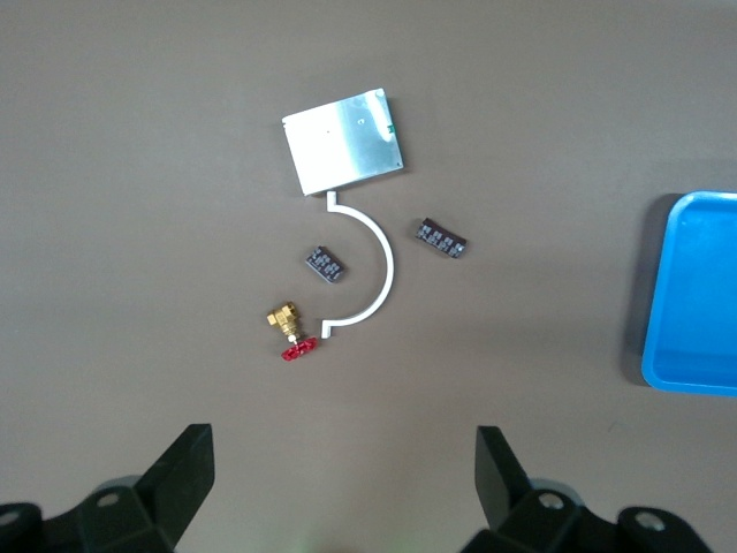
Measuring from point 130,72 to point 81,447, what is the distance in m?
0.560

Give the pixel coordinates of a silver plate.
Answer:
[343,138]

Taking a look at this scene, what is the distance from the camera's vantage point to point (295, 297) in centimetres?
62.9

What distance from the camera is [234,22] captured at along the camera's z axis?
0.571 m

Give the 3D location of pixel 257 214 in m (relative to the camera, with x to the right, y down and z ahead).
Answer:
(-0.157, -0.091, 0.611)

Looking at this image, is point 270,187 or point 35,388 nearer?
point 270,187

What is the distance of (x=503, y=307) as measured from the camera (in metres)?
0.616

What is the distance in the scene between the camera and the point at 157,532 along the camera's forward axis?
3.42 inches

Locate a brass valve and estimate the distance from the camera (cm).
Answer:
(290, 332), 61.2 cm

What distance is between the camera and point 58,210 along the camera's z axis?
2.045 feet

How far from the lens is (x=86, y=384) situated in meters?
0.666

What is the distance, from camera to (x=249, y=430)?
0.667 meters

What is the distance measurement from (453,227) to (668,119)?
0.303 meters

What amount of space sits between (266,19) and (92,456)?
689 millimetres

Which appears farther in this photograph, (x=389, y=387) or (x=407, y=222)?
(x=389, y=387)

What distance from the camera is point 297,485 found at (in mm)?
678

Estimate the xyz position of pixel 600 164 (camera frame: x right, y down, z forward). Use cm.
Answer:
(29.7, -15.3, 57.8)

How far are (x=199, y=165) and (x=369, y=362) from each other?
1.176 ft
